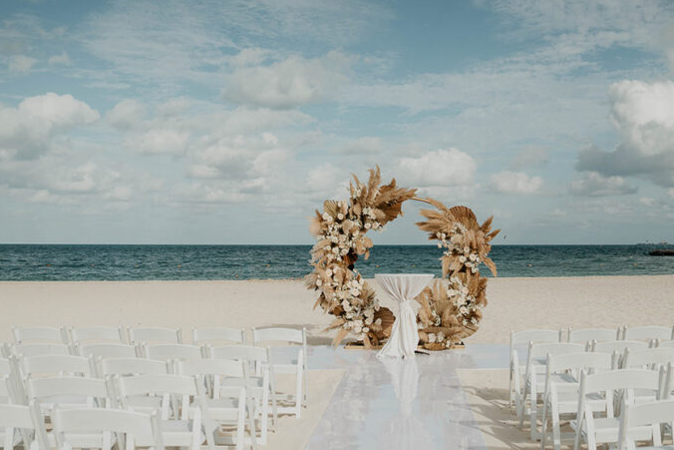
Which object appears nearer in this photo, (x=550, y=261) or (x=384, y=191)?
(x=384, y=191)

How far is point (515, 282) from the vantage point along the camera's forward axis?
101ft

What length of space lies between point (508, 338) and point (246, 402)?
8.24m

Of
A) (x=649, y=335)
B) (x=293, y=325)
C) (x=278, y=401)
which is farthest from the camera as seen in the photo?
(x=293, y=325)

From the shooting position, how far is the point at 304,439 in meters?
5.77

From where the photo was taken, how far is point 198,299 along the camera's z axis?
72.8 ft

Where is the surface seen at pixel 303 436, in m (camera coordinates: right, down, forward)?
(-0.32, 2.03, 5.88)

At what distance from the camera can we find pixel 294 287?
27.6m

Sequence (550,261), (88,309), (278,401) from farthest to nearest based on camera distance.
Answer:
1. (550,261)
2. (88,309)
3. (278,401)

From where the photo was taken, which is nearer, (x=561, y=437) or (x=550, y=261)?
(x=561, y=437)

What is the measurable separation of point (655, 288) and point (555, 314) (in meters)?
11.6

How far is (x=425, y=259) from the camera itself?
64290 mm

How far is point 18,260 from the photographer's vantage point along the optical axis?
2276 inches

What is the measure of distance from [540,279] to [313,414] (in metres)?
29.3

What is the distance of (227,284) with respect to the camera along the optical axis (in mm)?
30447

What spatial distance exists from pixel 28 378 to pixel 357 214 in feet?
22.2

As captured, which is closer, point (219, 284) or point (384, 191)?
point (384, 191)

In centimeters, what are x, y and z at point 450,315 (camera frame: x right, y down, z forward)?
(194, 156, 1040)

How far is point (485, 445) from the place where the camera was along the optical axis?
5.27 meters

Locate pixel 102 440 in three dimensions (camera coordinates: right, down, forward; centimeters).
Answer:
(-164, 152, 443)

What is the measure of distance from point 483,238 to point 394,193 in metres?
1.70

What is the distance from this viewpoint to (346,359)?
994 centimetres

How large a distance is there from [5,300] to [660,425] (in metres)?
23.0
